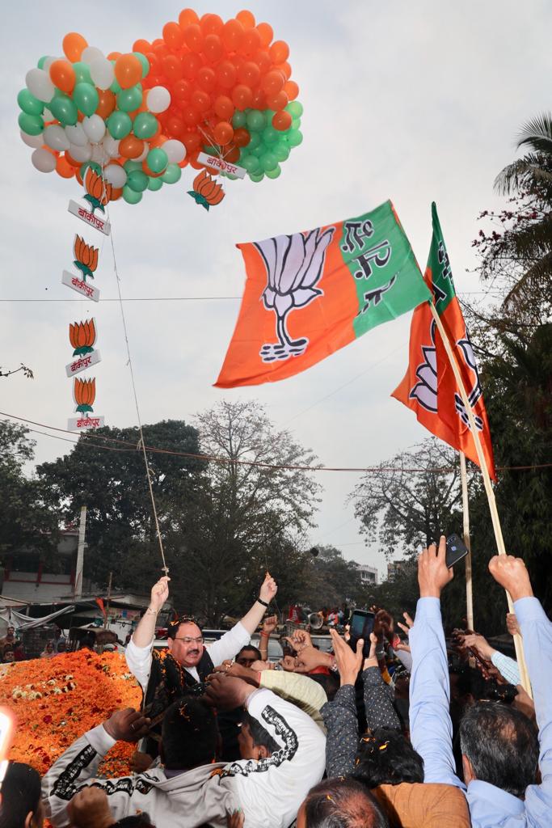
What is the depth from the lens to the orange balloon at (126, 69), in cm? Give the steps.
Opposite edges: (128, 53), (128, 89)
Physical span parallel to the image plane ≈ 40.0 cm
Span in the image = 89 − 53 = 36 px
Focal length ≈ 660 px
Distance from the camera = focal length × physical span ÷ span in the image = 660 × 40.0 ÷ 36 = 733.3 cm
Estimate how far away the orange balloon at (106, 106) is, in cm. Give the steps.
Opposite edges: (108, 90), (104, 120)
Physical span parallel to the image plane ≈ 34.9 cm
Span in the image = √((108 − 104)² + (120 − 90)²) = 30 px
Distance from the camera = focal length × physical span ÷ span in the image = 660 × 34.9 ÷ 30 = 767.8 cm
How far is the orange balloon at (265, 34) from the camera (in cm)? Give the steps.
Opposite edges: (260, 22), (268, 46)
Physical span parallel to the image plane ≈ 31.0 cm
Span in the image = √((268 − 260)² + (46 − 22)²) = 25 px
Distance from the camera = focal length × physical span ÷ span in the image = 660 × 31.0 ÷ 25 = 818.4 cm
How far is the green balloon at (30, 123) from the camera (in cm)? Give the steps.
Opposite edges: (18, 123), (43, 123)
Physical span parallel to the image plane ≈ 30.1 cm
Span in the image = 43 − 18 = 25 px
Distance from the camera = focal length × physical span ÷ span in the image = 660 × 30.1 ÷ 25 = 794.6 cm
